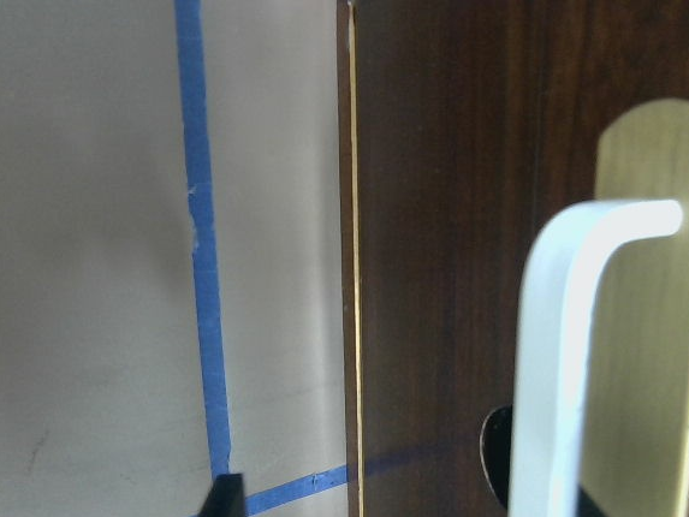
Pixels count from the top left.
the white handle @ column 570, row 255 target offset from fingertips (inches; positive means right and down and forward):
(1.3, -2.7, -1.7)
